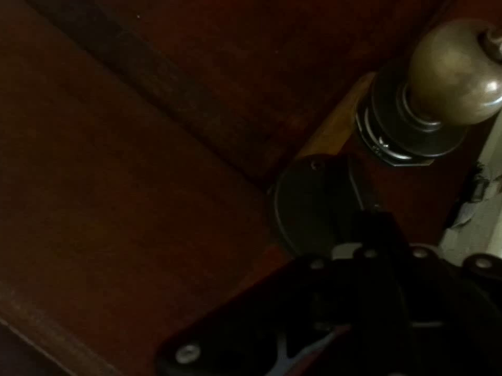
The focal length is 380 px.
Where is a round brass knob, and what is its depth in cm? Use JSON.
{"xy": [463, 67], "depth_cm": 17.9}
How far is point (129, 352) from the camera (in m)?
0.146
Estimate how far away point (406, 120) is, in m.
0.217
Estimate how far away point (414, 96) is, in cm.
20.1
